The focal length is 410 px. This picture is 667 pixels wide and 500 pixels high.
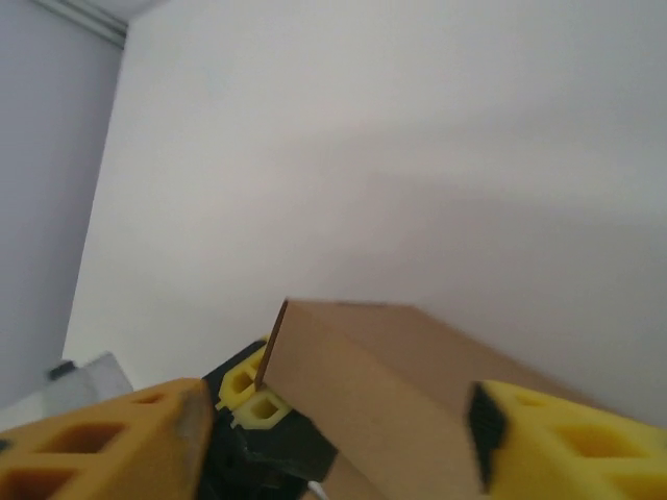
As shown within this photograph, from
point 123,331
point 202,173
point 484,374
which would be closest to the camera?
point 484,374

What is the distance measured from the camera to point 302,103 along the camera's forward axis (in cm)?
33.4

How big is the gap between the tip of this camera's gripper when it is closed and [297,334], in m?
0.07

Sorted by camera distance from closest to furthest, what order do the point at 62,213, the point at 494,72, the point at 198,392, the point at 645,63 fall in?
the point at 198,392 < the point at 645,63 < the point at 494,72 < the point at 62,213

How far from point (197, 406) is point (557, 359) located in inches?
6.73

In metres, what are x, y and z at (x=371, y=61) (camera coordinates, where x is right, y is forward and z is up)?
(0.026, 0.295, 0.136)

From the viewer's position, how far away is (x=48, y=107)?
570 mm

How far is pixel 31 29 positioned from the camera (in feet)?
1.80

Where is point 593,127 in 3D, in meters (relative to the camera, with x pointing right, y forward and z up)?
(0.126, 0.198, 0.060)

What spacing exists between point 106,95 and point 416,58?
55.3 cm

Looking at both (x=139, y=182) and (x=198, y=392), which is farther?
(x=139, y=182)

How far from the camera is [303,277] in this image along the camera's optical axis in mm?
304

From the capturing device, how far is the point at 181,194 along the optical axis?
43.4 centimetres

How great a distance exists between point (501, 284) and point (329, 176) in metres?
0.15

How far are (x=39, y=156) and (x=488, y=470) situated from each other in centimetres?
68.3

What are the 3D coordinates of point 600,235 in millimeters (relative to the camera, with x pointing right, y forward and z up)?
(124, 189, 6)

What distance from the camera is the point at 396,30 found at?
0.28 metres

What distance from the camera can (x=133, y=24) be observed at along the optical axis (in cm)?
59.6

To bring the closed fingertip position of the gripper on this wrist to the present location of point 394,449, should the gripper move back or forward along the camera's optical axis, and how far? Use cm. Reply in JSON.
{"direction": "forward", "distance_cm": 4.2}

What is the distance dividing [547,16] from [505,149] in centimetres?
7.6

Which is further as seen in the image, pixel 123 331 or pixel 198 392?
pixel 123 331

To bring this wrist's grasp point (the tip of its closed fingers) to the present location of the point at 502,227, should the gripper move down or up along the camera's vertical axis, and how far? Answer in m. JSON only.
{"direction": "up", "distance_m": 0.047}

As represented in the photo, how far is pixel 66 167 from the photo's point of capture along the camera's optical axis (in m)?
0.59

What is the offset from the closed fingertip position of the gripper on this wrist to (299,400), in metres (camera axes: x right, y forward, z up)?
(-0.016, 0.069, -0.025)

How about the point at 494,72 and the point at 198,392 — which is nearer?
the point at 198,392

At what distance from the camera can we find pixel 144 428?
0.227ft

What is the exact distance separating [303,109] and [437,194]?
0.483 feet
